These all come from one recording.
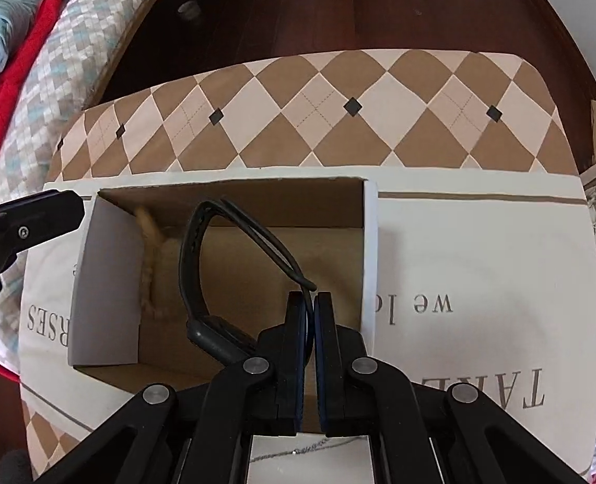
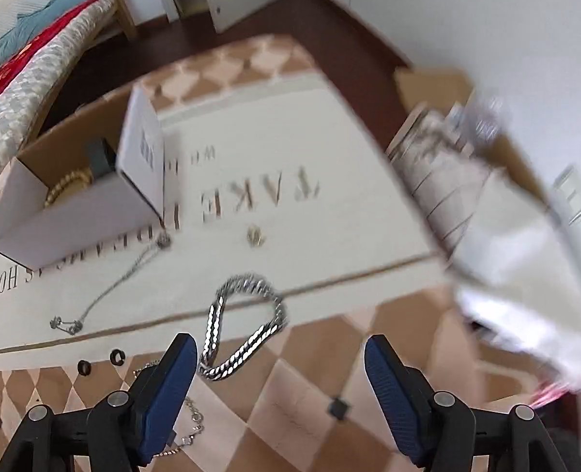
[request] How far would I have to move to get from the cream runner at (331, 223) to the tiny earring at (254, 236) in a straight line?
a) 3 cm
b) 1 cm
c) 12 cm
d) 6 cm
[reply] d) 6 cm
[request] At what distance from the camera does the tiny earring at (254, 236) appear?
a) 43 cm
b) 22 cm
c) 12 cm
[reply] b) 22 cm
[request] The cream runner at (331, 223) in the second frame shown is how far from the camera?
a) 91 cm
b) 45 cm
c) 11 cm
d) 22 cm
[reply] d) 22 cm
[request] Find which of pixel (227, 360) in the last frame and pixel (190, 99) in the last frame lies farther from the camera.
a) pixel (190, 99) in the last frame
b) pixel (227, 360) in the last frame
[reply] a) pixel (190, 99) in the last frame
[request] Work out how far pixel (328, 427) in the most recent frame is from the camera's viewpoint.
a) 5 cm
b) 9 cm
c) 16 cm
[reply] c) 16 cm
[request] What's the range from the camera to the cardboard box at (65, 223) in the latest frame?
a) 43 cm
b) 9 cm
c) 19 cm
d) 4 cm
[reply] c) 19 cm
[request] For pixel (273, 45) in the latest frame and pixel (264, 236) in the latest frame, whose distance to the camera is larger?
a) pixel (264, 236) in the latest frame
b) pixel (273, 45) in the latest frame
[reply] b) pixel (273, 45) in the latest frame
